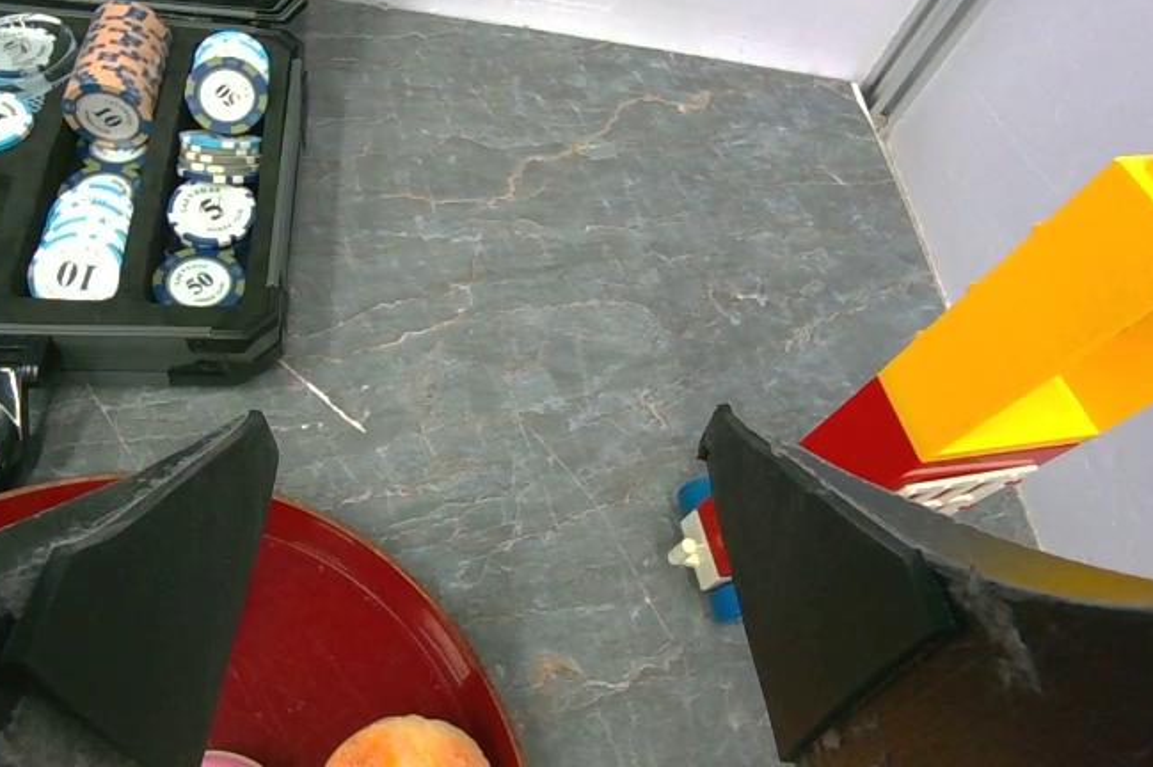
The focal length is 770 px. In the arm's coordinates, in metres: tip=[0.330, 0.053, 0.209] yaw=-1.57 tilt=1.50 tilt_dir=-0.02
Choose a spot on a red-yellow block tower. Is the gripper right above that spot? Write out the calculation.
Red-yellow block tower: pixel (1111, 313)
Going straight down, the gripper lands at: (415, 657)
Offset right in the picture ≈ 0.140 m
Offset up in the picture ≈ 0.033 m
Picture right, in the arm's axes = (cos(yaw), sin(yaw)) = (cos(-1.57), sin(-1.57)) = (0.001, -1.000)
Picture up, in the arm's axes = (-sin(yaw), cos(yaw)) = (1.000, 0.001)
Move = offset right · picture right + offset up · picture up = 0.140 · (0.001, -1.000) + 0.033 · (1.000, 0.001) = (0.033, -0.140) m
New position = tip + move = (0.330, 0.053) + (0.033, -0.140) = (0.363, -0.087) m
Distance to move = √(0.033² + (-0.140)²) = 0.144 m
Lined up (within 0.02 m)? 0.144 ≥ 0.02, so no
